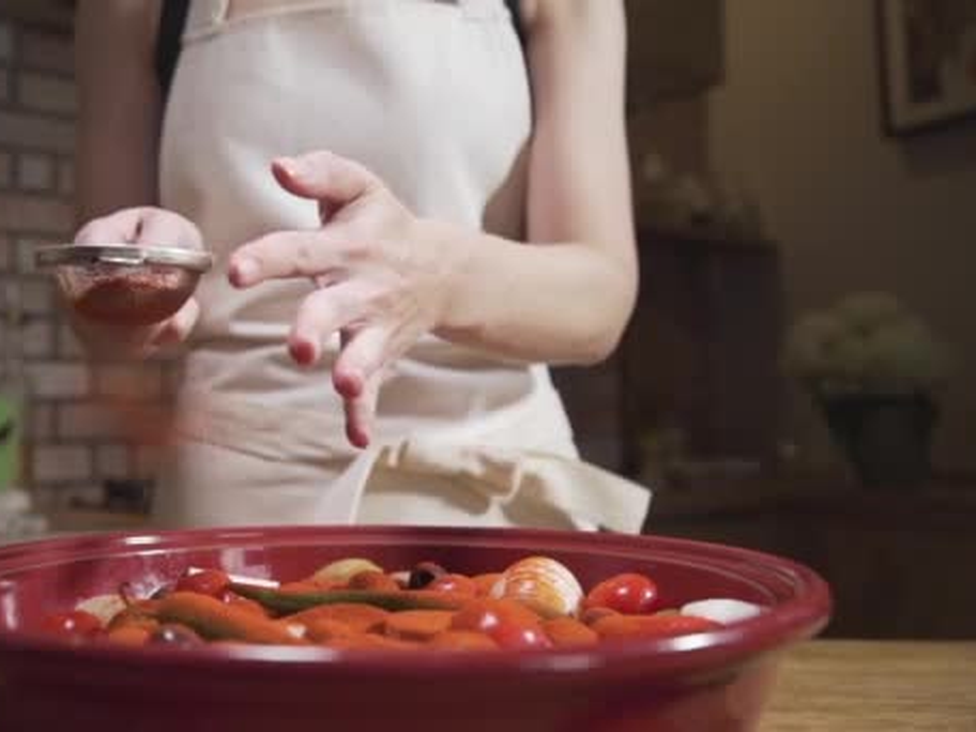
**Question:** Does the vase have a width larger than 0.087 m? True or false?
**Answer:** True

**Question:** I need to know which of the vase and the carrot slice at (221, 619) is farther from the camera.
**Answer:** The vase

